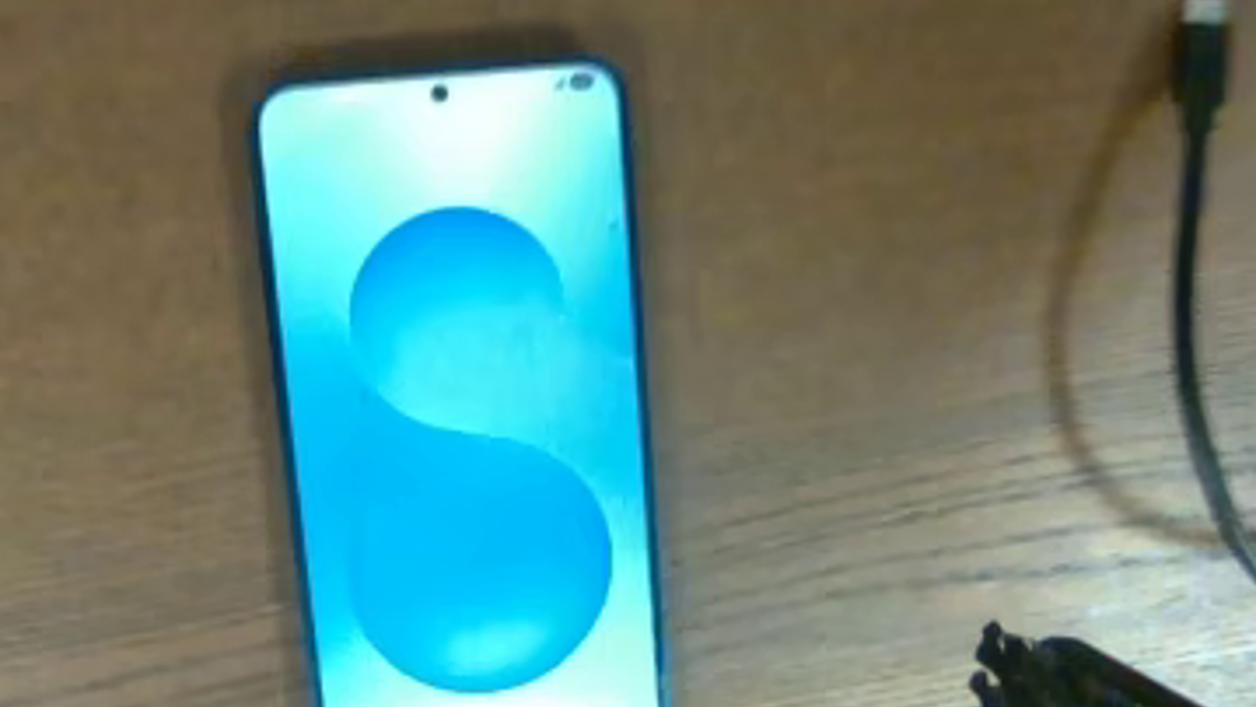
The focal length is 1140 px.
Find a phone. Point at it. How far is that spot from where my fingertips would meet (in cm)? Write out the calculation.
Where the fingertips would meet: at (481, 687), depth ~ 9.5 cm
Phone: at (446, 215), depth ~ 23.0 cm
Ahead = object depth - fingertip depth = 23.0 - 9.5 = 13.5 cm
Right of the fingertips ~ -0.8 cm
Down from the fingertips ~ -4.8 cm
Straight-line distance = sqrt(ahead**2 + right**2 + down**2) = sqrt(13.5**2 + (-0.8)**2 + (-4.8)**2) = 14.4 cm
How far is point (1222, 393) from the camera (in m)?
0.270
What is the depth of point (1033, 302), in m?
0.260
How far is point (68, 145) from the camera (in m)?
0.227
